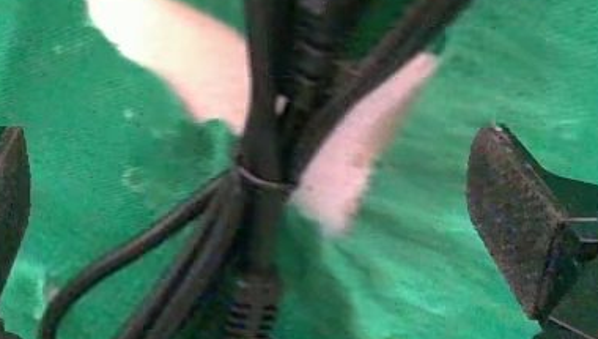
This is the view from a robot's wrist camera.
Input: Could you estimate how far the point at (471, 327) is from the camera (cm)?
Output: around 22.4 centimeters
Input: how far between the point at (471, 327) and the point at (30, 325)
(in cm)
Output: around 15.7 centimeters
Input: Estimate the true distance between the point at (417, 243) and the point at (317, 156). (in cm)
Output: around 4.0 centimeters
